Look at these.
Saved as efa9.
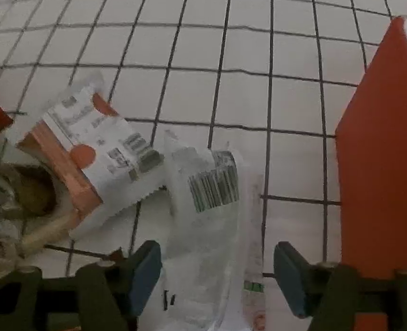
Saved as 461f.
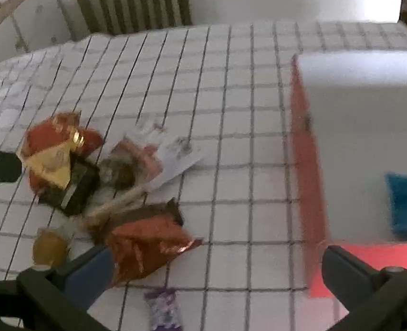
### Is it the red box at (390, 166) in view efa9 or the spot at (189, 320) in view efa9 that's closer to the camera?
The red box at (390, 166) in view efa9

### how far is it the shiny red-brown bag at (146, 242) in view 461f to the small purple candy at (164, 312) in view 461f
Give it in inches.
About 2.4 inches

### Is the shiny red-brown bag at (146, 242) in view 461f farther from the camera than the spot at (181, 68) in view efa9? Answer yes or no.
Yes

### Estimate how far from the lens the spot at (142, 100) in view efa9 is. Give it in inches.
About 9.6 inches

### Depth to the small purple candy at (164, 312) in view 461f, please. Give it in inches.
About 11.2 inches

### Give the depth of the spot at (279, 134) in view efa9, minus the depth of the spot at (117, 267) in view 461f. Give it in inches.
-2.4 inches

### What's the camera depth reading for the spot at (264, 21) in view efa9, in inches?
About 10.7 inches

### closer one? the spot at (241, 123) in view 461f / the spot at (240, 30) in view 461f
The spot at (241, 123) in view 461f

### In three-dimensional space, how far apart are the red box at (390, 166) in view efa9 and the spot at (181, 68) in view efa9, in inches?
About 6.5 inches

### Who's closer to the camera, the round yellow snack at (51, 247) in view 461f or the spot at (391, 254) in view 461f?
The spot at (391, 254) in view 461f

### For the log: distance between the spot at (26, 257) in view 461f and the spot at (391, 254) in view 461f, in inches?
About 13.8 inches

